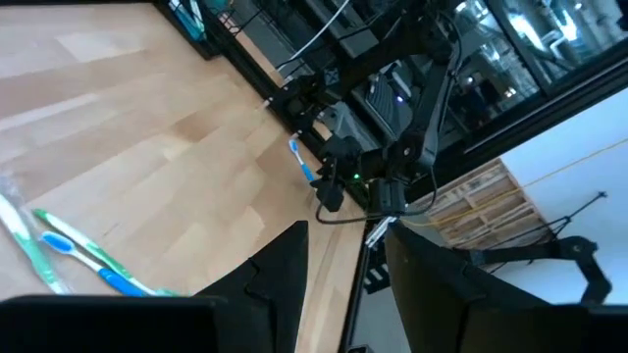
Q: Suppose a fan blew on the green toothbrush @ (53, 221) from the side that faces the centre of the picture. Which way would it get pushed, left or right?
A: left
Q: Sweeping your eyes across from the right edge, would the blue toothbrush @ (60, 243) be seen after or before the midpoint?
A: after
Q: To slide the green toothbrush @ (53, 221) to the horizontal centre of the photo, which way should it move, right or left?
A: right
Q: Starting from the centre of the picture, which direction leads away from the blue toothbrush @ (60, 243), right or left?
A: right
